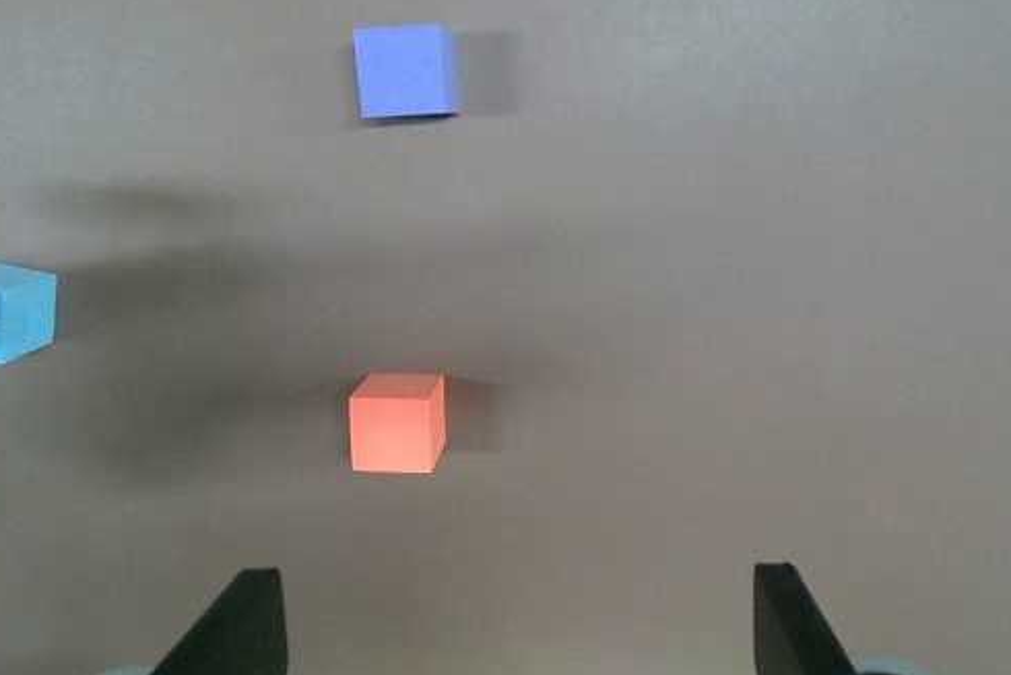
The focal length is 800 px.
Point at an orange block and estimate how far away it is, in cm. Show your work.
Pixel: (395, 409)
Edges: (397, 374), (397, 471)
Apparent size = 471 - 374 = 97 px
True size: about 7.8 cm
Depth = focal length * true size / apparent size = 800 * 7.8 / 97 = 64.3 cm
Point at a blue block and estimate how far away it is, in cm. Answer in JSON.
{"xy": [19, 327], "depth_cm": 62.0}
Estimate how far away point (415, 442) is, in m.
0.602
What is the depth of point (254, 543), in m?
0.704
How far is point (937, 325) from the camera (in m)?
0.632
